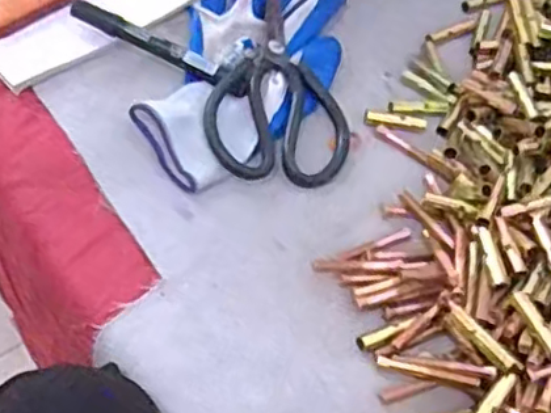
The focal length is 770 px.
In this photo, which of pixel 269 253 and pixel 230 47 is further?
pixel 230 47

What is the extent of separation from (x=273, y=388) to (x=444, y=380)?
0.321 feet

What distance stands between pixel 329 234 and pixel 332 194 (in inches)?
1.19

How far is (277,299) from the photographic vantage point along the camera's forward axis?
0.457 metres

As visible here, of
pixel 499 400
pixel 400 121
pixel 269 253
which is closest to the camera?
pixel 499 400

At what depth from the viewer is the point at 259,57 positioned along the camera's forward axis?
54.7cm

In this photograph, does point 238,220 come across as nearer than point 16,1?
Yes

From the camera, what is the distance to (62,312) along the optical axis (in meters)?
0.452

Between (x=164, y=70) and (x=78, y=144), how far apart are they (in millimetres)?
84

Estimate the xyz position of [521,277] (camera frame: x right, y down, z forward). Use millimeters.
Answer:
(146, 42, 465)

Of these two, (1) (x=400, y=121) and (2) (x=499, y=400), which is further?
(1) (x=400, y=121)

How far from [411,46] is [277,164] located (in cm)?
15.7

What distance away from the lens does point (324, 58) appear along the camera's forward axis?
557 millimetres

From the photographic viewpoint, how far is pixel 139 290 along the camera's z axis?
0.453 m

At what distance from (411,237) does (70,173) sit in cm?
22.3

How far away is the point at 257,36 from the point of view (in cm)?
56.2

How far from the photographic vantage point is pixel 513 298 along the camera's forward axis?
450 millimetres

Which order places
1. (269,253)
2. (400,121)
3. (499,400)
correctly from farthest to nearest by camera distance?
(400,121)
(269,253)
(499,400)

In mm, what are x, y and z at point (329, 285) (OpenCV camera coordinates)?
(33, 48, 469)

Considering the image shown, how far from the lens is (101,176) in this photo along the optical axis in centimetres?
48.9

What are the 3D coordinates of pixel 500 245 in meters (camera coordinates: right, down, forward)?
(0.136, 0.024, 0.473)

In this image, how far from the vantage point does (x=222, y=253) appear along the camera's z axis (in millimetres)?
471

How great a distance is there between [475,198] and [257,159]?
142 millimetres
